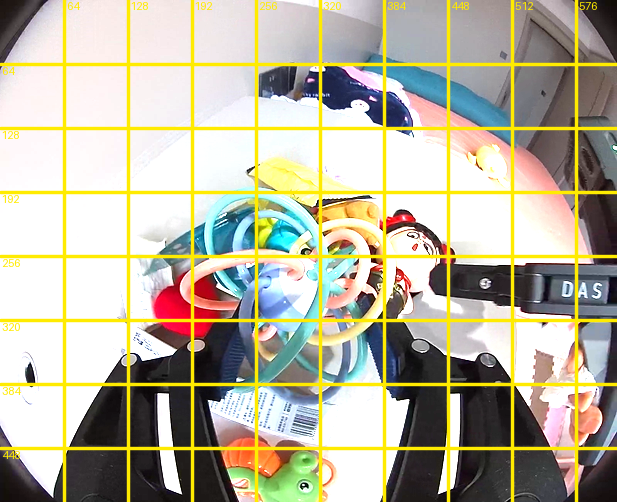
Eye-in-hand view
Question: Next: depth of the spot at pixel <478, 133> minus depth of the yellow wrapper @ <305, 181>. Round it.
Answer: 103cm.

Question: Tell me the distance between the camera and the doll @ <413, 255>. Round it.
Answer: 15cm.

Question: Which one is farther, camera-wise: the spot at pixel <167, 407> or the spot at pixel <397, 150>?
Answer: The spot at pixel <397, 150>.

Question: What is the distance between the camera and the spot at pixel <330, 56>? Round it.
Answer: 71cm.

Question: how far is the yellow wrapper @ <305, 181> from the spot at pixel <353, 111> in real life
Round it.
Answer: 36cm.

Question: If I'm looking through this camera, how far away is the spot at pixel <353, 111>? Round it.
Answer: 44cm.

